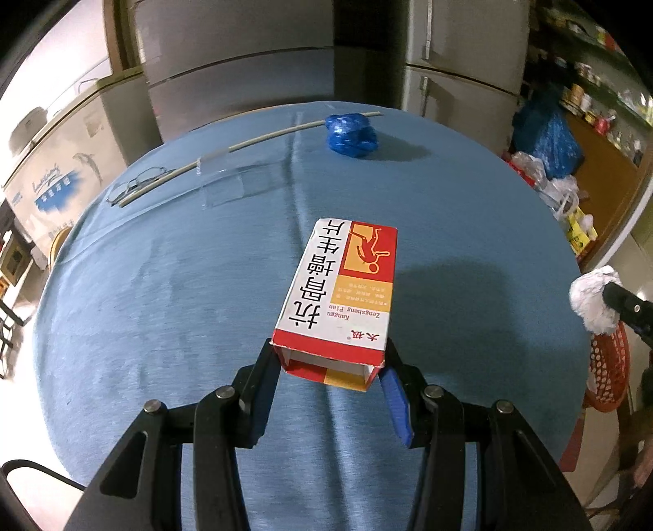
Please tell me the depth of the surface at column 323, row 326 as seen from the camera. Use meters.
~0.100 m.
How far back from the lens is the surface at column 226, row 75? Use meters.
~0.492 m.
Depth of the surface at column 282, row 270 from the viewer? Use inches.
~8.4 in.
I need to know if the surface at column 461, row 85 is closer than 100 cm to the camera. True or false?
True.
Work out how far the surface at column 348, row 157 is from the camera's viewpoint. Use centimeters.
~33.5 cm.
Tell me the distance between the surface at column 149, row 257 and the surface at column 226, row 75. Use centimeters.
~61.6 cm.
